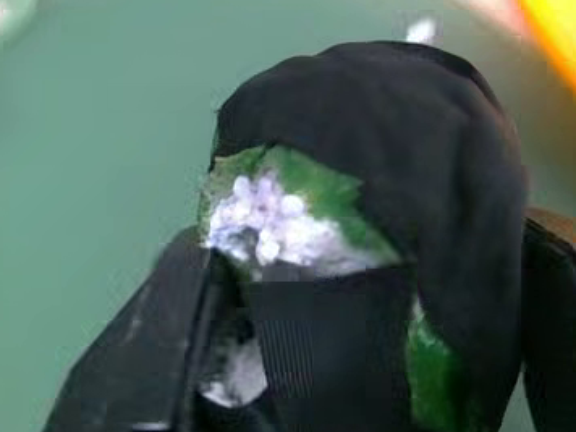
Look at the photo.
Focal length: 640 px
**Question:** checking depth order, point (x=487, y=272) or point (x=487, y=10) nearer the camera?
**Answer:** Closer: point (x=487, y=272)

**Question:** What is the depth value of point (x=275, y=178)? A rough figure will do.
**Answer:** Its depth is about 7 cm.

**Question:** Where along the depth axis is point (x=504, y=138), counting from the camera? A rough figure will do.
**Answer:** Somewhere near 7 cm.

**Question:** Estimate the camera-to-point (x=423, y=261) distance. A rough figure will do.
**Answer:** Depth: 7 cm.

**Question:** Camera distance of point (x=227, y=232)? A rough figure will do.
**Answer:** Somewhere near 7 cm.

